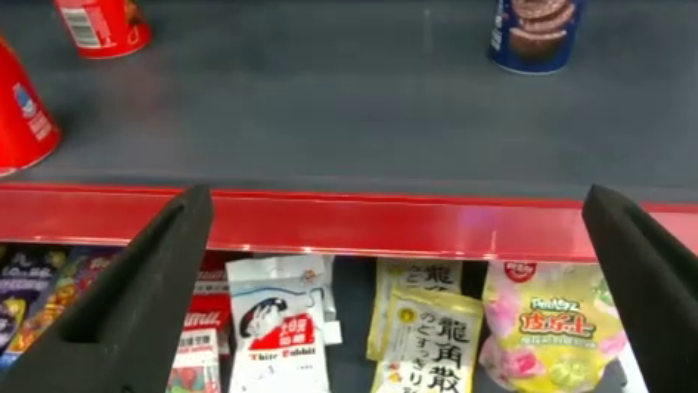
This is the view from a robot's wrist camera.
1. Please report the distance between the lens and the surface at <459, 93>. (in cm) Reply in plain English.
The distance from the camera to the surface at <459, 93> is 37.4 cm.
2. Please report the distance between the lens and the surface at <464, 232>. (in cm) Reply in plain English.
The distance from the camera to the surface at <464, 232> is 29.2 cm.
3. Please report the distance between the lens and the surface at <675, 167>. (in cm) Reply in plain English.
The distance from the camera to the surface at <675, 167> is 29.9 cm.
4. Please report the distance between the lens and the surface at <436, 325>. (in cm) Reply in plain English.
The distance from the camera to the surface at <436, 325> is 66.8 cm.
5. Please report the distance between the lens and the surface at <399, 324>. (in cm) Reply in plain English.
The distance from the camera to the surface at <399, 324> is 66.9 cm.
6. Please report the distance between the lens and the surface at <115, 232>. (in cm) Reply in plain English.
The distance from the camera to the surface at <115, 232> is 31.5 cm.
